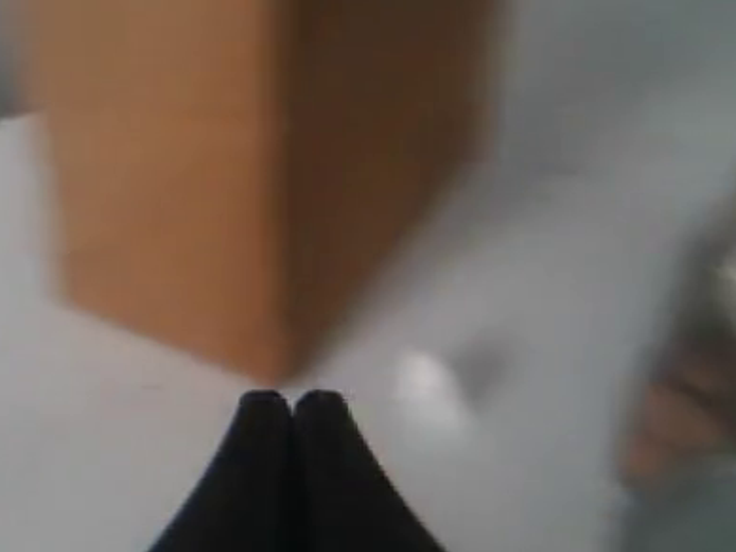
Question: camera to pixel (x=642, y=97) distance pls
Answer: Roughly 59.6 cm from the viewpoint.

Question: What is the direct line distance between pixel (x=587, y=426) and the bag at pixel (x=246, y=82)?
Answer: My estimate is 20.6 cm.

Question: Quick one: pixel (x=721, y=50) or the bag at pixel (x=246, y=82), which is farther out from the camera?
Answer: Pixel (x=721, y=50) is further away.

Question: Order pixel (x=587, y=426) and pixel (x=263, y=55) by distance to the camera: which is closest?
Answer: Pixel (x=263, y=55) is the nearer one.

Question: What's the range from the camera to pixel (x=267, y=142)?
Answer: Maybe 34.2 cm.

